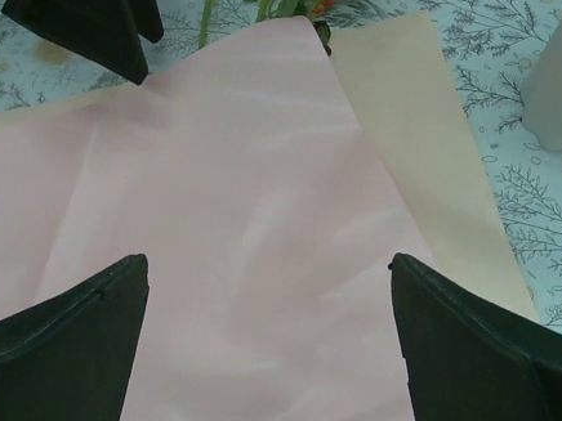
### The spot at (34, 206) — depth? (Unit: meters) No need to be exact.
Looks like 0.36 m.

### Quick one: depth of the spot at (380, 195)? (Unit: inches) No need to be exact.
Roughly 14 in from the viewpoint.

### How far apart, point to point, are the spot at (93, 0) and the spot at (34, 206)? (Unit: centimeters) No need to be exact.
Best guess: 16 cm.

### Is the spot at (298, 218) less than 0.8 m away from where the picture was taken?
yep

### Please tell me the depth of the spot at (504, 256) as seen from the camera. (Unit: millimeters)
The spot at (504, 256) sits about 343 mm away.

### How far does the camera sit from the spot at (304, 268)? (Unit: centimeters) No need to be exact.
Looks like 36 cm.

